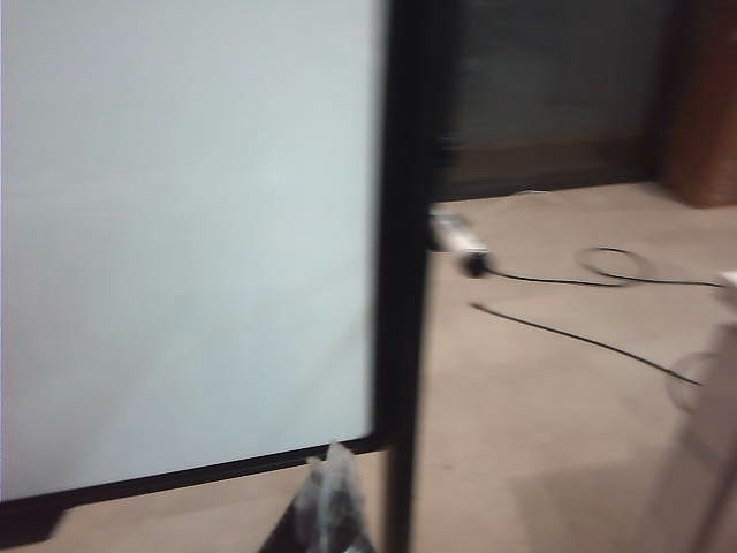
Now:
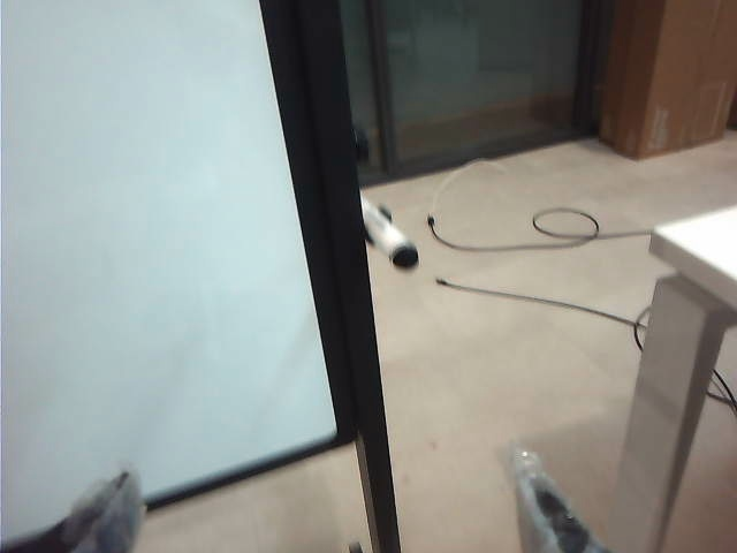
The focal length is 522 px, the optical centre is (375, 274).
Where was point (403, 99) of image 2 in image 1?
[465, 118]
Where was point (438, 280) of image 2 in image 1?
[472, 303]
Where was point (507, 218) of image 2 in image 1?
[553, 250]
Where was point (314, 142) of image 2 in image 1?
[396, 141]
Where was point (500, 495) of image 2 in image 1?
[510, 529]
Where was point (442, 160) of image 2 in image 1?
[495, 184]
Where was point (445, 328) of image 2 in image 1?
[475, 351]
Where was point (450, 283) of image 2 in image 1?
[485, 308]
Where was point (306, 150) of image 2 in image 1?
[387, 148]
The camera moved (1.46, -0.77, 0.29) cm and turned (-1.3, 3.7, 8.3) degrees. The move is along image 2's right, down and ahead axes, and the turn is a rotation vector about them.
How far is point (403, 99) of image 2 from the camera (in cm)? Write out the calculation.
Same point in image 1: (465, 118)
Lens distortion: small
Corrected for the turn = (465, 118) rotated by (1.3, -3.7, -8.3) degrees = (407, 97)
Disparity in x = 407 − 403 = 4 px, too small to triangulate
Depth ≈ 240.6 cm
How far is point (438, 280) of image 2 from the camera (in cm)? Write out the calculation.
Same point in image 1: (472, 303)
Lens distortion: small
Corrected for the turn = (472, 303) rotated by (1.3, -3.7, -8.3) degrees = (440, 279)
Disparity in x = 440 − 438 = 2 px, too small to triangulate
Depth ≈ 181.5 cm
